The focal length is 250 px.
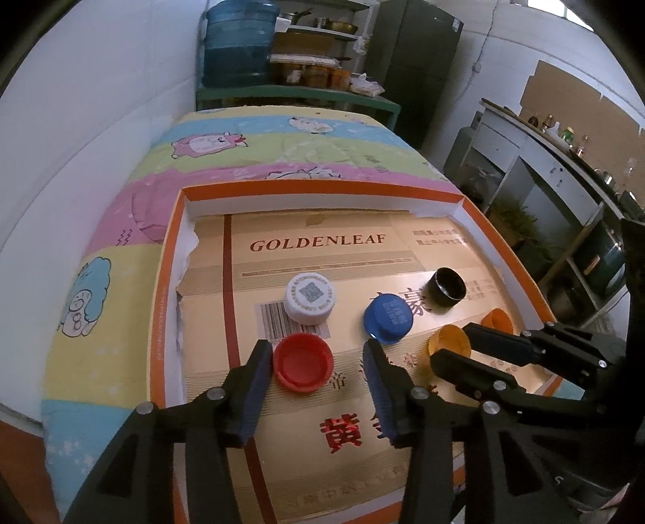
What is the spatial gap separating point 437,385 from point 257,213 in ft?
0.626

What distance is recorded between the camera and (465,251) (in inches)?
8.77

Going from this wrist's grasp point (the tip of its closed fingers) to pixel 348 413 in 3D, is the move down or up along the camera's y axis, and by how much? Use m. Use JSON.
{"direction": "down", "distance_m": 0.035}

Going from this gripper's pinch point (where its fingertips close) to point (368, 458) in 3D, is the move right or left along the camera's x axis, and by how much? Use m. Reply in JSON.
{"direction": "right", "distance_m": 0.026}

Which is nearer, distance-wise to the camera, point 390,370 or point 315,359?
point 390,370

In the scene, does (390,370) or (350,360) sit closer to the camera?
(390,370)

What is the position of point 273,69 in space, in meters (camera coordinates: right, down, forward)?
(-0.174, -0.803, 0.674)

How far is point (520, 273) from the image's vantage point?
188mm

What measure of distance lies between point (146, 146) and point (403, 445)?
0.472 m

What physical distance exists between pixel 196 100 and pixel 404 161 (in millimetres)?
762

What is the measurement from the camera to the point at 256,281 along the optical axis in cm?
15.4

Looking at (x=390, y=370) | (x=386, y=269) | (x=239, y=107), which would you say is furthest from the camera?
(x=239, y=107)

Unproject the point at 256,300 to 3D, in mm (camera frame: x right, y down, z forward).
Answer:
(-37, 12, 144)

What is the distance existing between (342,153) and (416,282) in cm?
24.6

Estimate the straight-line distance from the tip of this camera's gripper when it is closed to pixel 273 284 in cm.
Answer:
4.9

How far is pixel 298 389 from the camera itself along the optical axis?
112 millimetres

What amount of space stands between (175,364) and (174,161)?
276 mm

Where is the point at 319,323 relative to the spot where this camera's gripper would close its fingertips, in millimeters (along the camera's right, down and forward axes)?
(1, -10, 12)

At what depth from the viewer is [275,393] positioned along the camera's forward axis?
0.117 metres

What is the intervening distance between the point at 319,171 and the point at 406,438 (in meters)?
0.277

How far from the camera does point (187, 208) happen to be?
0.176 m

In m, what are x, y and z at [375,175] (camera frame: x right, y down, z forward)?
(0.073, -0.138, 0.297)

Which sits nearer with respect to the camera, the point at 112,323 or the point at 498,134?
the point at 112,323

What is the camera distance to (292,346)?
4.83 inches

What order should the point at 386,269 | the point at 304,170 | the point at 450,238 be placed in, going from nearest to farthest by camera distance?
the point at 386,269 → the point at 450,238 → the point at 304,170

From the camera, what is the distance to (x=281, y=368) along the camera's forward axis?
11.7cm

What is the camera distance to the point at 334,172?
27.9 centimetres
